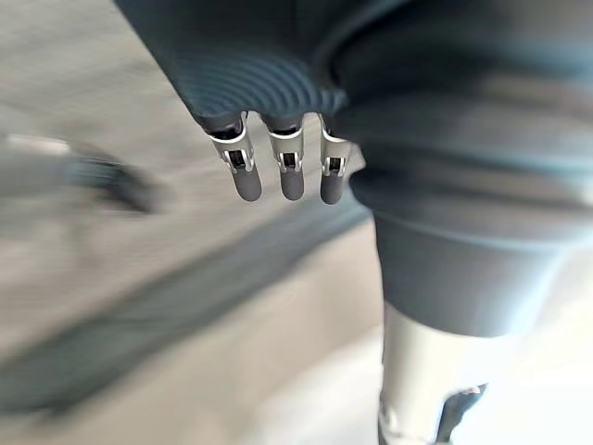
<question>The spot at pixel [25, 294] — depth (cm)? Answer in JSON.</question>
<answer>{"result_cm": 47.5}</answer>
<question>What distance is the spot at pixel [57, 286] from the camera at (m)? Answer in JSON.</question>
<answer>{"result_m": 0.495}</answer>
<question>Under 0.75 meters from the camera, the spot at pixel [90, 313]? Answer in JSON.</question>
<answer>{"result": true}</answer>
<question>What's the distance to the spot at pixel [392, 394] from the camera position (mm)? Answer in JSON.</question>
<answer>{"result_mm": 104}</answer>
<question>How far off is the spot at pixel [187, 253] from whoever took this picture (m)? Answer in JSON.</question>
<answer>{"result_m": 0.602}</answer>
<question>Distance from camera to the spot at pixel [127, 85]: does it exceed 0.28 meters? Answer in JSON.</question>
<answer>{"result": true}</answer>
